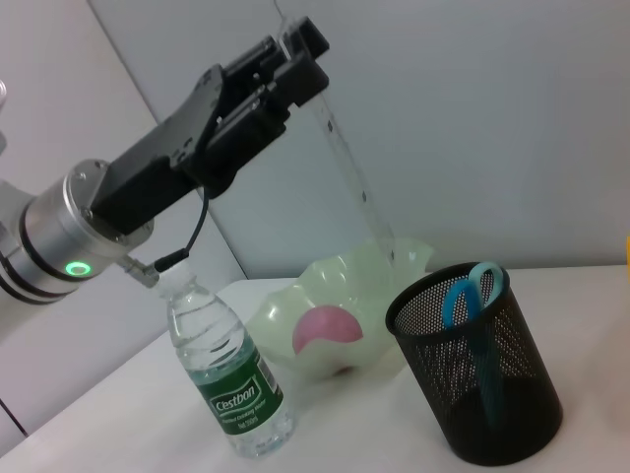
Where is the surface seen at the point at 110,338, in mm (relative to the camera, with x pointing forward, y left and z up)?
(903, 317, -151)

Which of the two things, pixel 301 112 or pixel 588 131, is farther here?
pixel 301 112

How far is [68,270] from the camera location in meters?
0.381

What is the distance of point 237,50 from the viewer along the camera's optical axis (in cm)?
71.4

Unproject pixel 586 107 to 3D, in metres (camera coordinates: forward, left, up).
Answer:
(0.469, -0.206, 0.101)

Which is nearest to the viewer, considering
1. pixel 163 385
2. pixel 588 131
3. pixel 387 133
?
pixel 588 131

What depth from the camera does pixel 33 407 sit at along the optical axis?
2.765 ft

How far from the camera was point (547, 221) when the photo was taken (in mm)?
550

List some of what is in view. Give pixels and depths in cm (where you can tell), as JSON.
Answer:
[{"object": "peach", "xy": [330, 330], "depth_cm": 54.8}, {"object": "clear ruler", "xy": [354, 181]}, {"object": "bottle", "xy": [231, 378], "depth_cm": 48.3}, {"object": "scissors", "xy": [472, 297], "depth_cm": 34.3}, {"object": "fruit plate", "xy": [413, 258], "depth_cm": 62.2}]

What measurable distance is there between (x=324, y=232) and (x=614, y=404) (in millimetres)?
472

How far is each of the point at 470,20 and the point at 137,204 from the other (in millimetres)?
308

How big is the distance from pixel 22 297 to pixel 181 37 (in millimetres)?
494

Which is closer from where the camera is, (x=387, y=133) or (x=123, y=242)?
(x=123, y=242)

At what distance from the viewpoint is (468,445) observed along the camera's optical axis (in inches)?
15.02

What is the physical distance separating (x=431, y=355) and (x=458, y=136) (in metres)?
0.273

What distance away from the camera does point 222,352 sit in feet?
1.581

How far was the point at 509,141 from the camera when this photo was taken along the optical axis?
1.738 ft

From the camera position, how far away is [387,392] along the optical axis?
508 mm
